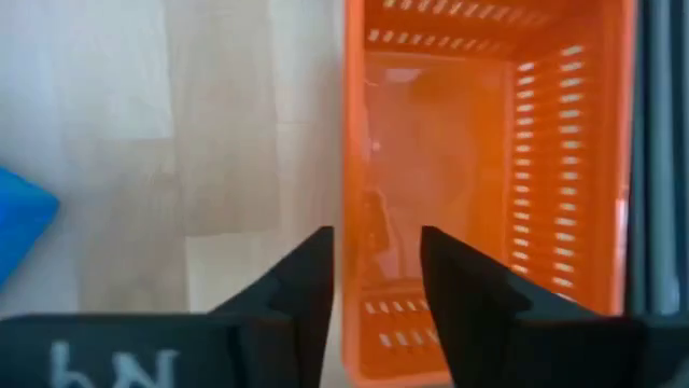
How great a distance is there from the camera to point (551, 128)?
0.522 ft

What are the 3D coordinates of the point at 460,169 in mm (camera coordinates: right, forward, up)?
(60, 179, 13)

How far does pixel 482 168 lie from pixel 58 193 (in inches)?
7.89

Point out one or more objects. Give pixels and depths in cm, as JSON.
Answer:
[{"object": "orange basket", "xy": [486, 162], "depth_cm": 18.1}]

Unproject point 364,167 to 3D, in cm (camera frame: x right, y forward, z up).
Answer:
(1.0, 16.9, 1.3)

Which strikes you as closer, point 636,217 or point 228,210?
point 228,210

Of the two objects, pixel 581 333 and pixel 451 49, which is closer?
pixel 581 333

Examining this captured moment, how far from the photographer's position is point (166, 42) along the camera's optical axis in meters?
0.159

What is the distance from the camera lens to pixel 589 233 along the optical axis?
0.467 feet

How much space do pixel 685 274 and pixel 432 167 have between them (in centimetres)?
17.2

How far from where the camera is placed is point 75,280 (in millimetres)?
155

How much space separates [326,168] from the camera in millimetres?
176

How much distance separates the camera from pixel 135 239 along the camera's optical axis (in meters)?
0.159

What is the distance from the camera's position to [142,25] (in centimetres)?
15.7

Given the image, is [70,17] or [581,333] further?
[70,17]

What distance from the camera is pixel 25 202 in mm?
136

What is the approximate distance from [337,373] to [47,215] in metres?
0.152

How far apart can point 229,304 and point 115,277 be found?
128mm
